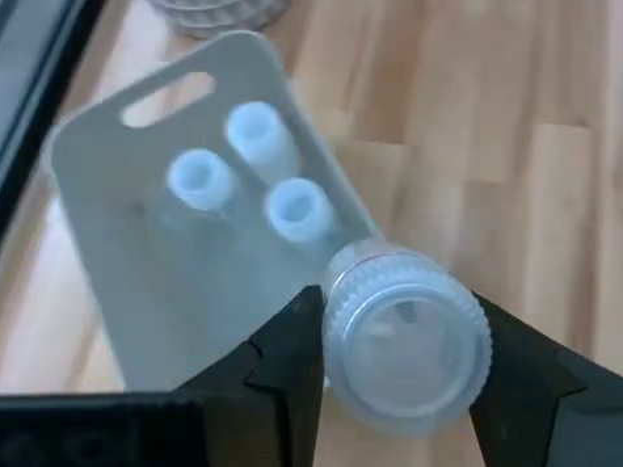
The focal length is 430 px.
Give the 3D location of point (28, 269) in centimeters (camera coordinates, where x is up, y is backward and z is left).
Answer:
(-2.7, -33.5, 20.8)

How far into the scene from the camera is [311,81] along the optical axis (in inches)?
13.38

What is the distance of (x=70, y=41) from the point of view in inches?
15.09

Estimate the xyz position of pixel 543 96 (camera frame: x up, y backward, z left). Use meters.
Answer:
(0.102, -0.298, -0.172)

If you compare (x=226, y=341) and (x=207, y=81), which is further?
(x=207, y=81)

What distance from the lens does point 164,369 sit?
236mm

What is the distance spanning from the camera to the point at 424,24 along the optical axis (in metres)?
0.336

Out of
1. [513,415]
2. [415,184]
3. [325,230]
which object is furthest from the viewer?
[415,184]

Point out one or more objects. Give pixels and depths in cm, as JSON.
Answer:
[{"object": "translucent pill bottle", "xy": [405, 349], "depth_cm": 8.4}, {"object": "ribbed cap", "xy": [335, 332], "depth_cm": 8.4}]

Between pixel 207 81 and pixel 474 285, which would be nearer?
pixel 474 285

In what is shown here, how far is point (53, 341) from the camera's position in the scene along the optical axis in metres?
0.313

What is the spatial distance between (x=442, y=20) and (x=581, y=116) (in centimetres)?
13.3

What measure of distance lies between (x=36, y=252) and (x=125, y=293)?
0.141 m

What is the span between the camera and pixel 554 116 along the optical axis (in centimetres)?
29.2

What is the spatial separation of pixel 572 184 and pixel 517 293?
3.45 inches

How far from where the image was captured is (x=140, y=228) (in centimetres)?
30.2

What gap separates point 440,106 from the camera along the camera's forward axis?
312 mm

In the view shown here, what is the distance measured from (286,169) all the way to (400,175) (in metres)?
0.084
